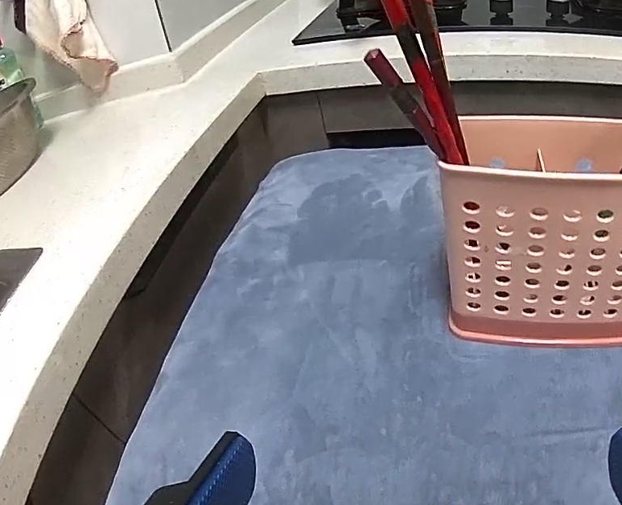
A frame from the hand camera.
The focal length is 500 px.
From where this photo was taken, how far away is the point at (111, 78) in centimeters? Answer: ~75.2cm.
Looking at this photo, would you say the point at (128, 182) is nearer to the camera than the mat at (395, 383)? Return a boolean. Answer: False
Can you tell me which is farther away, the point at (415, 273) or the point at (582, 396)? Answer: The point at (415, 273).
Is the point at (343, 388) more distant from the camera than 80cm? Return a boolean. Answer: False
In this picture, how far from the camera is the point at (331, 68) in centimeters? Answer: ~66.1cm.
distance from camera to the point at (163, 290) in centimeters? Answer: ~51.0cm.
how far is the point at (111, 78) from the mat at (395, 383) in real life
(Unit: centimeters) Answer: ~69.9cm.
